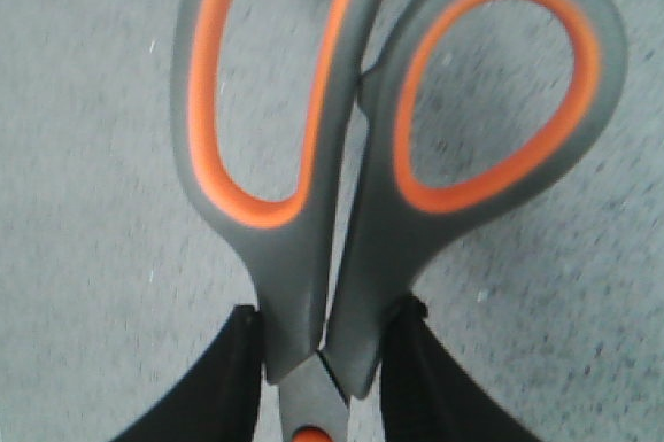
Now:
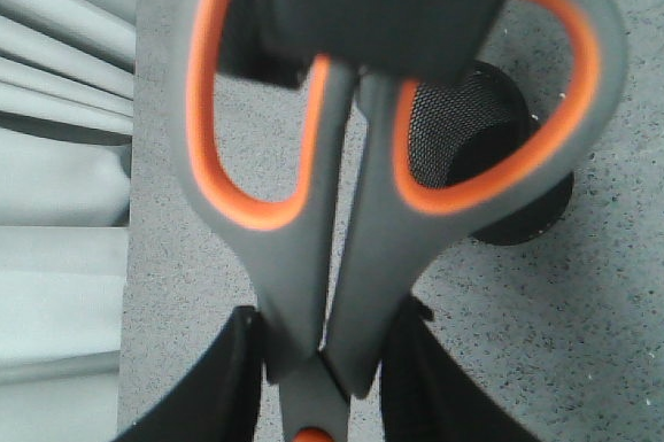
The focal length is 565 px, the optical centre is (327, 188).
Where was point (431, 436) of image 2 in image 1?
on the gripper
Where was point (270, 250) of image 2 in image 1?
moved
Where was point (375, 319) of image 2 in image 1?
moved
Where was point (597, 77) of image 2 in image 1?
moved
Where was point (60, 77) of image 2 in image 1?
out of view
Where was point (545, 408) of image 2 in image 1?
[438, 172]
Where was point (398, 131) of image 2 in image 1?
moved
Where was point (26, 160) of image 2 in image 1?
out of view
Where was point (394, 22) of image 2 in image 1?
moved
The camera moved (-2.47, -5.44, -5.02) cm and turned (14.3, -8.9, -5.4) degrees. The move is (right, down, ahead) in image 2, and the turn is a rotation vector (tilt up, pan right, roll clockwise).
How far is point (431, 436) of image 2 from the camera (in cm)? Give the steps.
Same point in image 1: it moves with the camera, so can't triangulate
Depth ~ 7.7 cm
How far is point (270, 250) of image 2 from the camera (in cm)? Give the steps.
Same point in image 1: it moved, so can't triangulate
Depth ~ 11.5 cm
